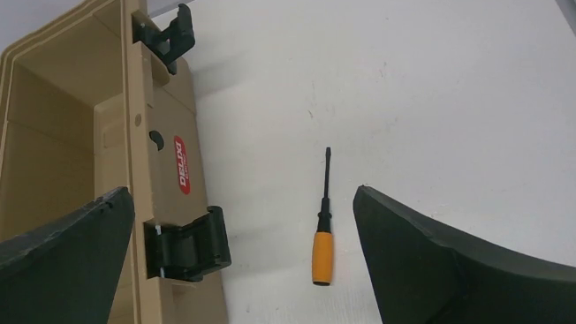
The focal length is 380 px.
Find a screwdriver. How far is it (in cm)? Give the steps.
Location: (323, 237)
Edges: (321, 285), (326, 148)
Apparent span = √((326 - 321)² + (285 - 148)²) = 137 px
Physical span ≈ 15.9 cm
Depth = focal length · physical span / apparent span = 380 · 15.9 / 137 = 44.1 cm
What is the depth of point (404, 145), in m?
0.43
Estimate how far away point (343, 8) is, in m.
0.53
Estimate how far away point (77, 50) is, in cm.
53.7
